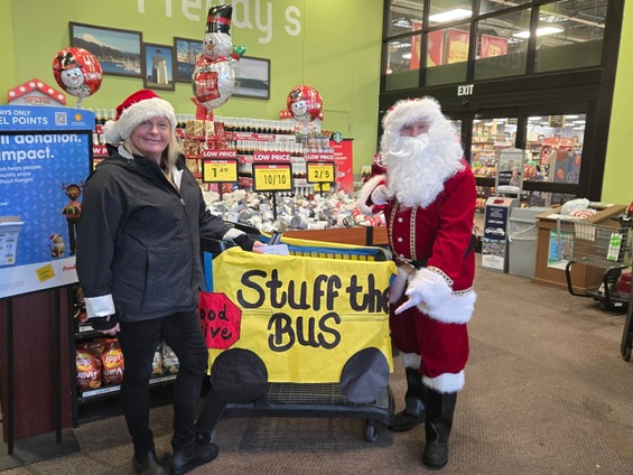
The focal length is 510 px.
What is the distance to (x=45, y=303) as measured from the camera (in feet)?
8.06

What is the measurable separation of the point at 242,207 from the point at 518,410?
2.27 meters

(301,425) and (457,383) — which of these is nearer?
(457,383)

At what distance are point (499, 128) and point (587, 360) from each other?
5.11 meters

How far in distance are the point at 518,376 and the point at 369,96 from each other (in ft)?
26.0

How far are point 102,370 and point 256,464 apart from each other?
0.99 m

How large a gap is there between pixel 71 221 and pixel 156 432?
3.91 ft

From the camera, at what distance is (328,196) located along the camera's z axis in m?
4.83

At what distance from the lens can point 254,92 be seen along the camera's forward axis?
29.7ft

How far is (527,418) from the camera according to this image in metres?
2.88

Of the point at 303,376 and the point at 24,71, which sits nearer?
the point at 303,376

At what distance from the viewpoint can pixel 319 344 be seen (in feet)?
7.51

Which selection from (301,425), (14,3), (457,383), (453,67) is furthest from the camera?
(453,67)

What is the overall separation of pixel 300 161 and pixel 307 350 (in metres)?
2.54

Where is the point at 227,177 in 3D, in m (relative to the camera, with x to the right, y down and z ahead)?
(-0.65, -0.44, 3.74)

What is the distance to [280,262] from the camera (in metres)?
2.22

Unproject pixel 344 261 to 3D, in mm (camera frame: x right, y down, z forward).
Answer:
(124, 106, 2226)

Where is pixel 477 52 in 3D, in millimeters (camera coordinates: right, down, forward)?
(2640, -3032, 8216)

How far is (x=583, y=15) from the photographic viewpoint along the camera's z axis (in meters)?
6.69

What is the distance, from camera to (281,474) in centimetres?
230

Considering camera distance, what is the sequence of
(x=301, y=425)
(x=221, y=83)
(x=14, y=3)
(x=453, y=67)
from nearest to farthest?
(x=301, y=425) → (x=221, y=83) → (x=14, y=3) → (x=453, y=67)

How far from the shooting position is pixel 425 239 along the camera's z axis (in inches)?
91.0

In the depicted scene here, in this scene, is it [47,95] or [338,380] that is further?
[47,95]
